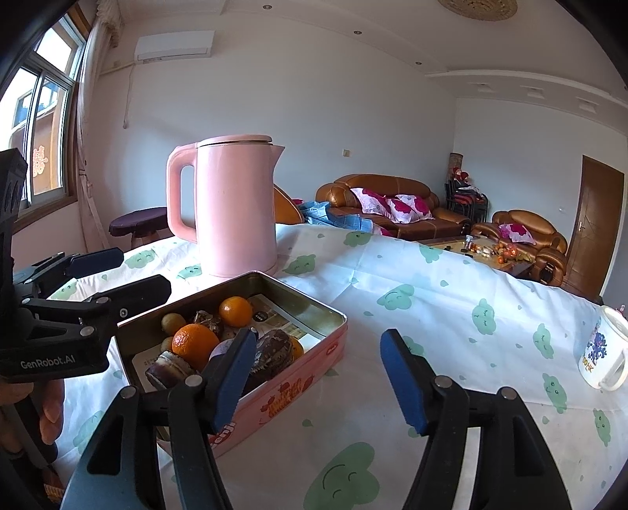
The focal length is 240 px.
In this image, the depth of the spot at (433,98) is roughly 2.99 m.
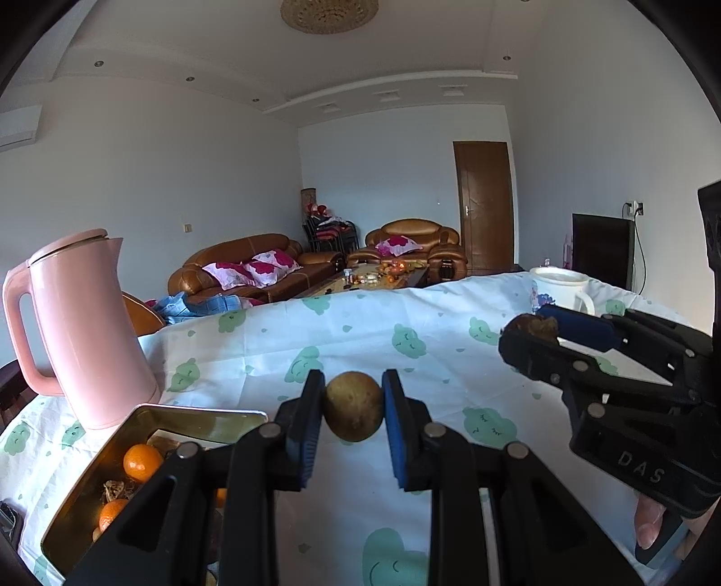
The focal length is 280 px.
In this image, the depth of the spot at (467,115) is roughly 3.27 m.
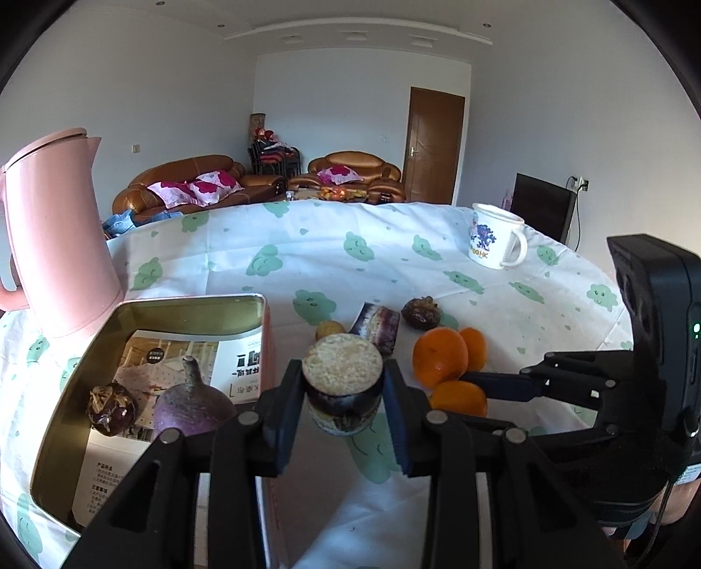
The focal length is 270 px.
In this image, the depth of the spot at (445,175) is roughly 3.80 m.
